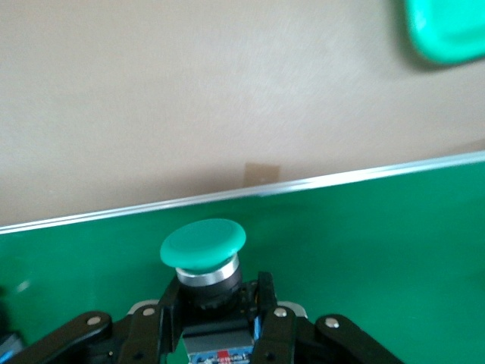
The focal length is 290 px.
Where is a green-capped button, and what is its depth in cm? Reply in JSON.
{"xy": [199, 246], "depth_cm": 13.5}
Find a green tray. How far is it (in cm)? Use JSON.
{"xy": [380, 246], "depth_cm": 17.8}
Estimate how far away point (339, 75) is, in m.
0.23
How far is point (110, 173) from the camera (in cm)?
25.6
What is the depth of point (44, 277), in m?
0.20
